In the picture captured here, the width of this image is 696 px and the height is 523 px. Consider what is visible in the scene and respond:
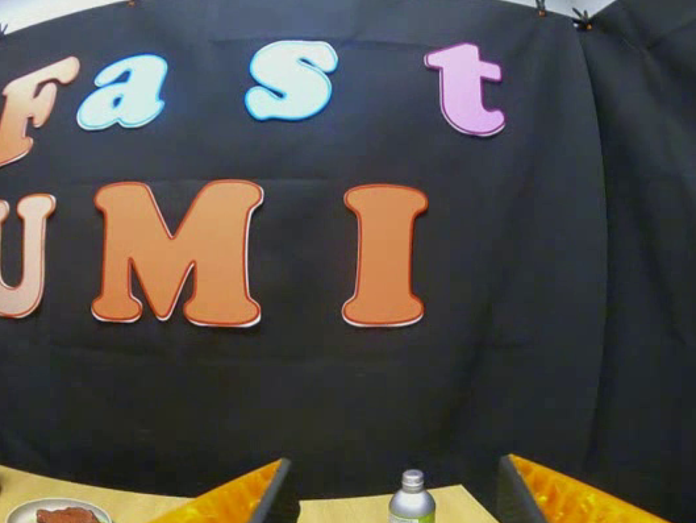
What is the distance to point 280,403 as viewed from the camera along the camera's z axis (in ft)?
2.548

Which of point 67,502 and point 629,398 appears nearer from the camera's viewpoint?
point 67,502

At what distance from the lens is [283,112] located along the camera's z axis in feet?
2.732

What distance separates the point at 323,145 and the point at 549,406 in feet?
2.624

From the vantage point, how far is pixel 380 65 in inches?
33.83

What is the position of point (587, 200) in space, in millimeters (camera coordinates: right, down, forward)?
(532, -166, 857)

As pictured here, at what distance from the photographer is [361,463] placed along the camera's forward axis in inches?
30.63

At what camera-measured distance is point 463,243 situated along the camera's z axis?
2.749 ft

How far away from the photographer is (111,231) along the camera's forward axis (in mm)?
775

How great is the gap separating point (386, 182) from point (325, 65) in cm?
33.7

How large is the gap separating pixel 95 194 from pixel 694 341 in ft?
4.060

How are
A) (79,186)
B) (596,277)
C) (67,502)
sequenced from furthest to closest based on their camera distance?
(596,277)
(79,186)
(67,502)

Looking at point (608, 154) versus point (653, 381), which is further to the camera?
point (608, 154)

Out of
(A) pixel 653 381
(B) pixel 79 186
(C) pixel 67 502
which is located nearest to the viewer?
(C) pixel 67 502

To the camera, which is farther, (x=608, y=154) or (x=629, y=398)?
(x=608, y=154)

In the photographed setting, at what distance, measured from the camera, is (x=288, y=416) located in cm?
77.5

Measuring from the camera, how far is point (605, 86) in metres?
0.861

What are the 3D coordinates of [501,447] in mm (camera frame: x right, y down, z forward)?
(330, 466, 820)

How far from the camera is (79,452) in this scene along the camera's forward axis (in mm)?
722

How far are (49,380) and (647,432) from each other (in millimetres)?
1291

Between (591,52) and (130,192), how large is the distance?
1172 millimetres

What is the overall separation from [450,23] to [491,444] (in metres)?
1.137

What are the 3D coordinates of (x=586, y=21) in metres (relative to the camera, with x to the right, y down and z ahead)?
(0.625, -0.786, 0.885)
